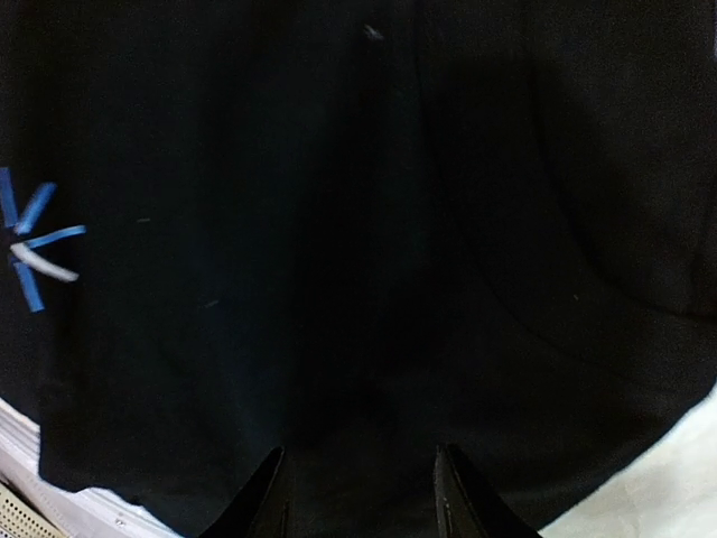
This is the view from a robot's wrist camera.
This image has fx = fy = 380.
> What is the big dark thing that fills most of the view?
It looks like a piece of black fabric, probably a garment.
> Work out how far the surface at column 393, row 420 is from the camera's viewpoint. Round it. Tell me briefly.
About 11 cm.
> In the actual world, the small blue logo at pixel column 64, row 233 is how far from the surface at column 234, row 302? Round it. Tell me briefly.
It's about 7 cm.
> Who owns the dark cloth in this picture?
I can't tell who owns it from the photo.
> So how far away from us is the surface at column 234, row 302 in this picture? Round it. Tell me briefly.
Roughly 11 cm from the viewpoint.
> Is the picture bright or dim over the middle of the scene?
Quite dim and dark there.
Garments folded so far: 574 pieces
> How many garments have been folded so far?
574 pieces.
> Camera-to-small blue logo at pixel column 64, row 233 range? Round it. Tell me briefly.
10 cm or so.
